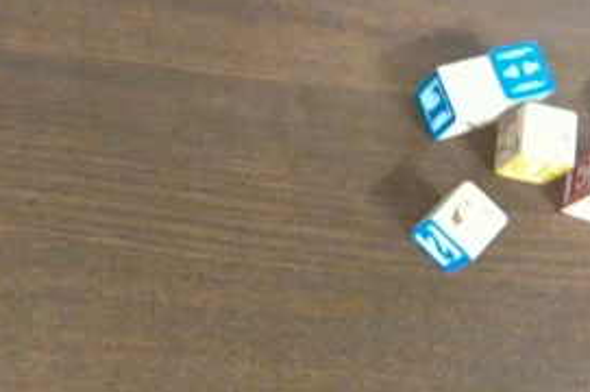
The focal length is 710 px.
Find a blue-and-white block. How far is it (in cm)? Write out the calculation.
Pixel: (473, 88)
Endpoints: (420, 112), (546, 62)
Span in pixels = √((546 − 420)² + (112 − 62)²) = 136 px
Real span ≈ 7.1 cm
Depth = focal length × real span ÷ span in pixels = 710 × 7.1 ÷ 136 = 37.1 cm
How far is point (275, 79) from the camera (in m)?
0.390
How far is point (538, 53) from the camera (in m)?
0.380
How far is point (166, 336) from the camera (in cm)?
35.1
